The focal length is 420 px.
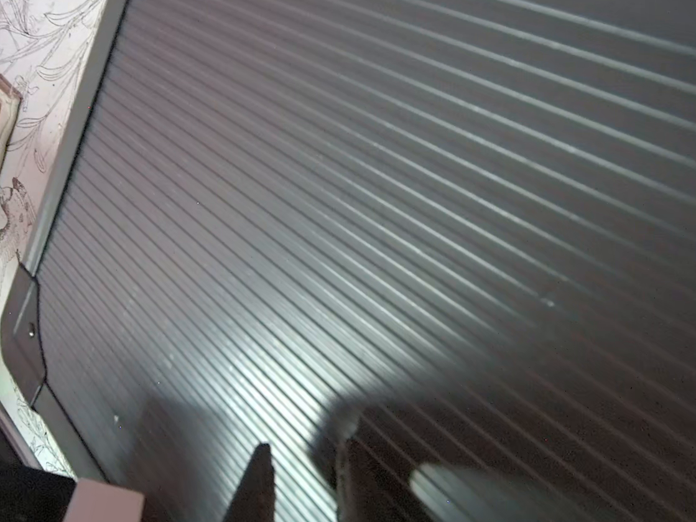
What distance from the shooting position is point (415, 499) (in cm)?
9.4

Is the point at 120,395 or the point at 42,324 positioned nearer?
the point at 120,395

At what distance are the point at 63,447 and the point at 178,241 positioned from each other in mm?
92

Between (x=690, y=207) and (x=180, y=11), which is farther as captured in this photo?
(x=180, y=11)

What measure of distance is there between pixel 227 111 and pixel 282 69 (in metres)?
0.021

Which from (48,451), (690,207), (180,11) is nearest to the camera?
(690,207)

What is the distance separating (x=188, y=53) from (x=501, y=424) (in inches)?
4.98

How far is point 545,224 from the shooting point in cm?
8.3

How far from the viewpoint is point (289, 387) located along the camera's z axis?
0.357 feet

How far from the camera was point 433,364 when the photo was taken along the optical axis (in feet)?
0.302

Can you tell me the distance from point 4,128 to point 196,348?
389mm

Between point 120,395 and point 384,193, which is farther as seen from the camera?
point 120,395

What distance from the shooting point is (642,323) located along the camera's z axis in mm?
77

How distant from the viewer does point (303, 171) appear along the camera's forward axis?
107mm

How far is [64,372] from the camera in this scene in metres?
0.151

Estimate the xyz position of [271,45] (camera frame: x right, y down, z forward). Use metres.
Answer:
(-0.022, -0.056, 0.111)

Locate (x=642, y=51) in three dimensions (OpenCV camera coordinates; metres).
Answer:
(0.051, -0.034, 0.076)

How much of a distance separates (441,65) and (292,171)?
0.043 metres

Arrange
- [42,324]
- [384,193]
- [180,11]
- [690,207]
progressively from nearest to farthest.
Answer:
[690,207] < [384,193] < [180,11] < [42,324]

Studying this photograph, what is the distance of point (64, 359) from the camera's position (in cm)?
15.2

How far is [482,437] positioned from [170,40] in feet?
0.449

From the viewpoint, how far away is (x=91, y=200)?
0.478ft

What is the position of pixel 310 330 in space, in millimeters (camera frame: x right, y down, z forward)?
(-10, 16, 106)
